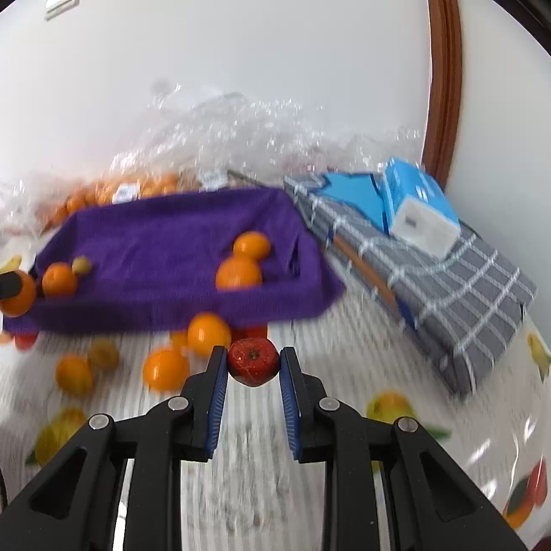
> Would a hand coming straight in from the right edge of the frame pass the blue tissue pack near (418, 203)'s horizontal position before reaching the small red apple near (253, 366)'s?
yes
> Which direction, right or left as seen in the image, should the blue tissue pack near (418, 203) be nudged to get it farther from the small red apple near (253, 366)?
right
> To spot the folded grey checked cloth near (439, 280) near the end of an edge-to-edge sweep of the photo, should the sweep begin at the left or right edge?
left
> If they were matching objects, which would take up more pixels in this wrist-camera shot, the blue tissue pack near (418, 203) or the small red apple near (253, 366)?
the small red apple
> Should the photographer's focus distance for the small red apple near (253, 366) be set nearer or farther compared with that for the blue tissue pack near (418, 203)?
nearer
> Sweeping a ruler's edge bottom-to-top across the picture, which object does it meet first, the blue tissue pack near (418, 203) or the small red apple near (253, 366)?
the small red apple
